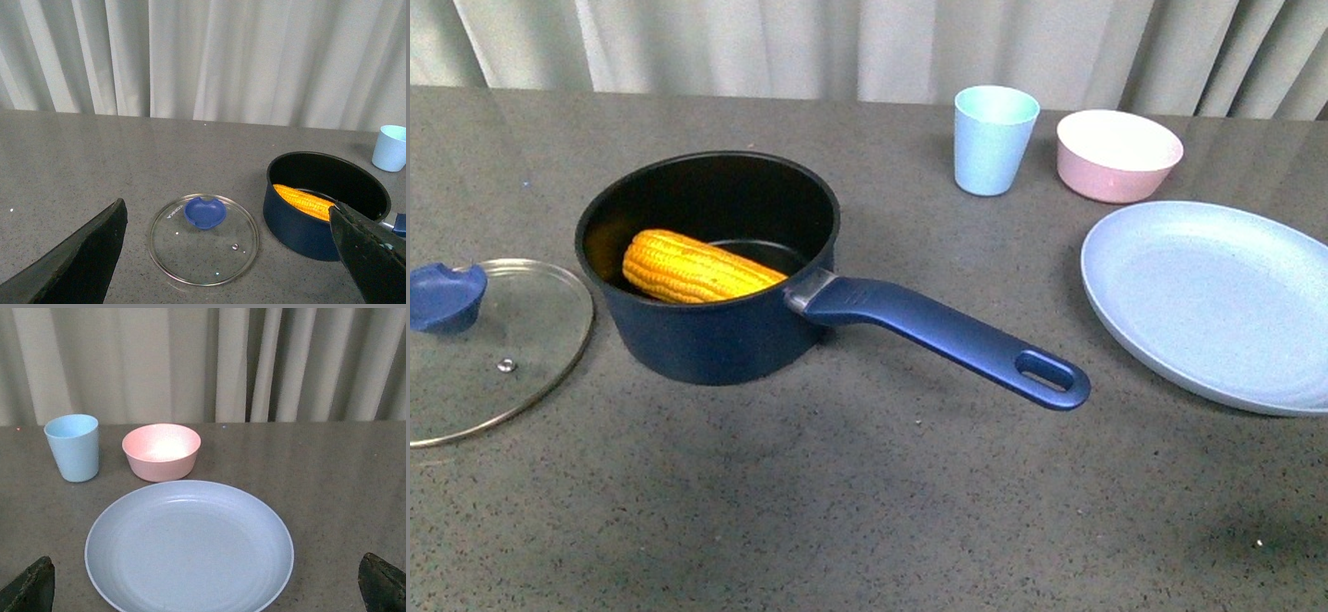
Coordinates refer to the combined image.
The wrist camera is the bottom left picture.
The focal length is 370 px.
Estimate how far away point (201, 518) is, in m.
0.47
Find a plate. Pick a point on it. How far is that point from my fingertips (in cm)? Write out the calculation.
Where the fingertips would meet: at (204, 565), depth ≈ 10.0 cm
Plate: at (188, 554), depth ≈ 41.9 cm
Forward = object depth − fingertip depth = 41.9 − 10.0 = 31.9 cm
Right of the fingertips ≈ 0.8 cm
Down from the fingertips ≈ 5.9 cm
Straight-line distance = √(forward² + right² + down²) = √(31.9² + 0.8² + 5.9²) = 32.5 cm
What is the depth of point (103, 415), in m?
0.75
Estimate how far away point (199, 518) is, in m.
0.47
